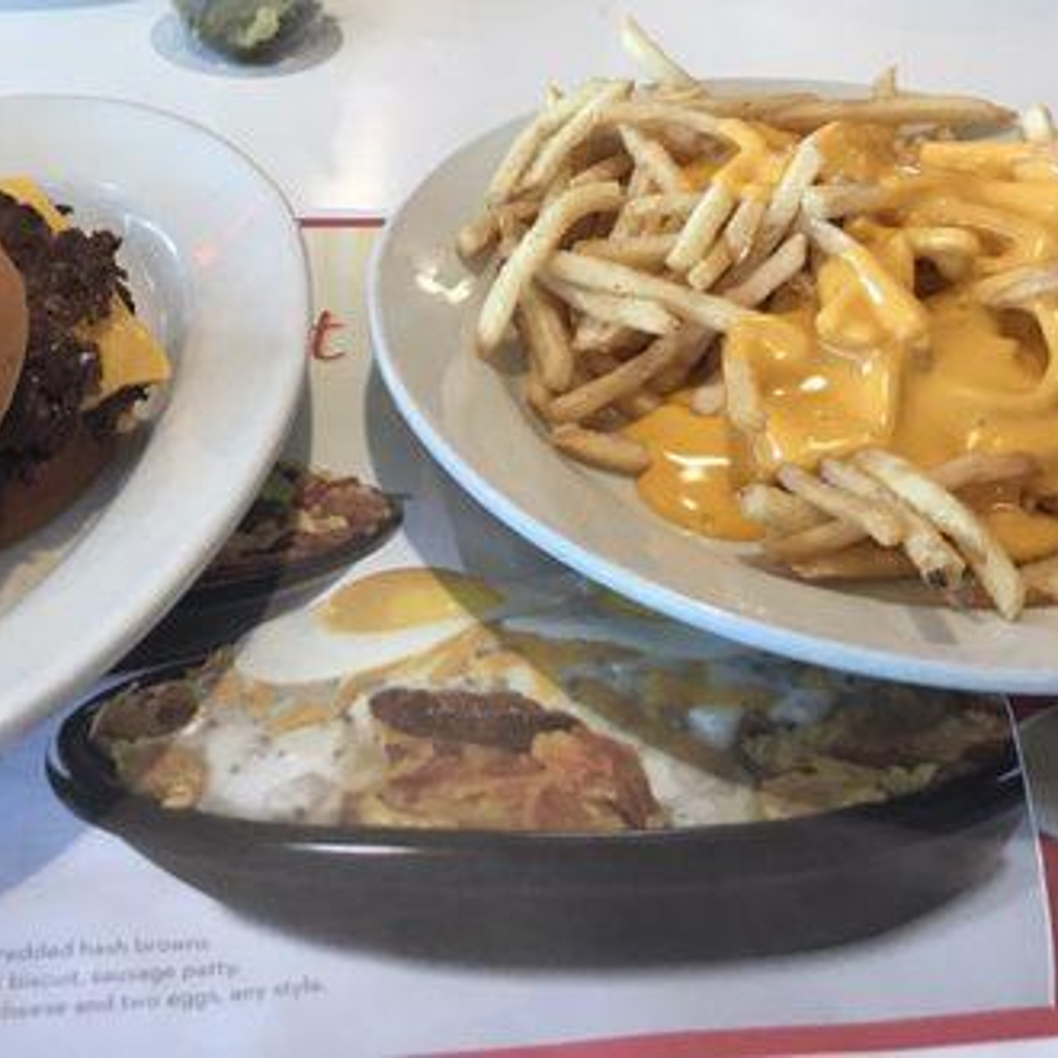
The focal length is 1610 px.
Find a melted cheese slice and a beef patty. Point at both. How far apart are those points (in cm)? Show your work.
Melted cheese slice: at (97, 331), depth ≈ 40.2 cm
Beef patty: at (49, 335), depth ≈ 38.5 cm
Offset in the image plane ≈ 0.8 cm
Depth offset = 40.2 - 38.5 = 1.7 cm
Total distance = √(offset in the image plane² + depth offset²) = √(0.8² + 1.7²) = 1.9 cm
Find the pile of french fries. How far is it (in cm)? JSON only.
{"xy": [732, 258], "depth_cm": 37.5}
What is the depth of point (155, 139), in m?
0.484
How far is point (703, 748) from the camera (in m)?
0.353
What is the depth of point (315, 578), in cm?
39.3
